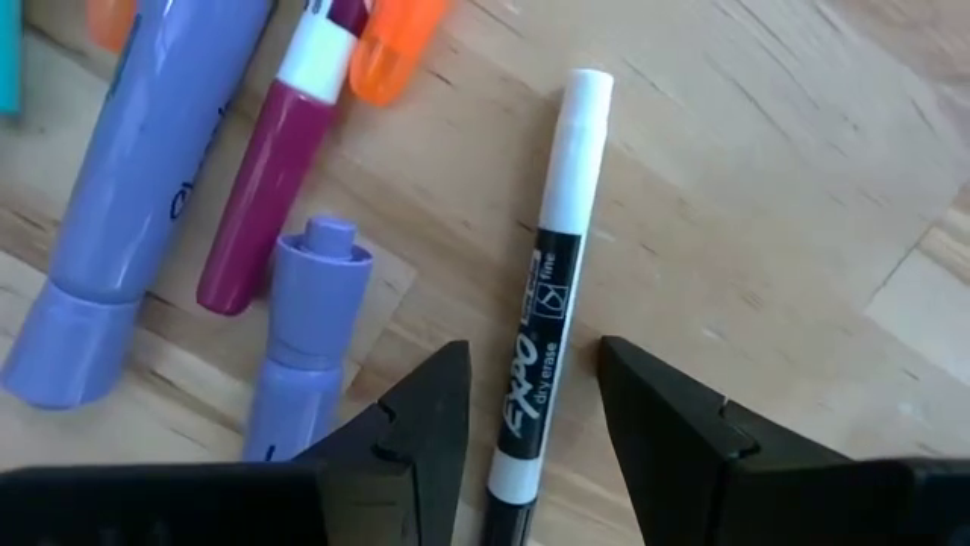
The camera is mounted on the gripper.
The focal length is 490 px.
Query: What up/down adjustment of the end effector, in its own frame, centers it on the white Expo marker?
[A] down 2.1 centimeters
[B] up 2.1 centimeters
Result: B
Query: Depth of the white Expo marker from the viewer?
[A] 4.3 centimeters
[B] 9.1 centimeters
[C] 2.0 centimeters
Result: B
